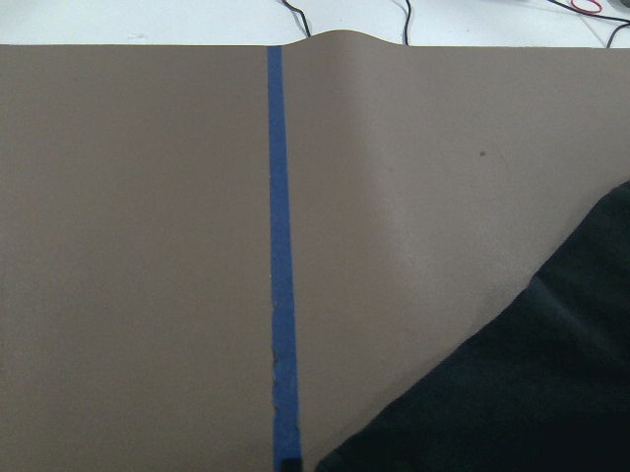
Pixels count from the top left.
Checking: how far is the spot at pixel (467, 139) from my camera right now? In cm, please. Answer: About 27.9 centimeters
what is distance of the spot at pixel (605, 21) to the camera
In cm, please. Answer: About 60.4 centimeters
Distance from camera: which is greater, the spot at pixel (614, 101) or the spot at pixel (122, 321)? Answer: The spot at pixel (614, 101)
